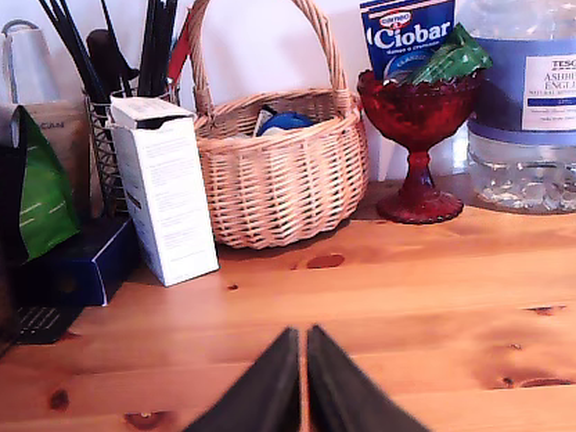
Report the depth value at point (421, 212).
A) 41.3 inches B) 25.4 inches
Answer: B) 25.4 inches
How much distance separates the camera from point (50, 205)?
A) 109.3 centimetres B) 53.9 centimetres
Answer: B) 53.9 centimetres
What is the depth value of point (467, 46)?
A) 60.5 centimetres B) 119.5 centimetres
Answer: A) 60.5 centimetres
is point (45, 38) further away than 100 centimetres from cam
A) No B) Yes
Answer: A) No
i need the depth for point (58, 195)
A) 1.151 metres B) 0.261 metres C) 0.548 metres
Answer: C) 0.548 metres
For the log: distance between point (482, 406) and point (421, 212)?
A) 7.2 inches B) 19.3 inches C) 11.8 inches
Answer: C) 11.8 inches
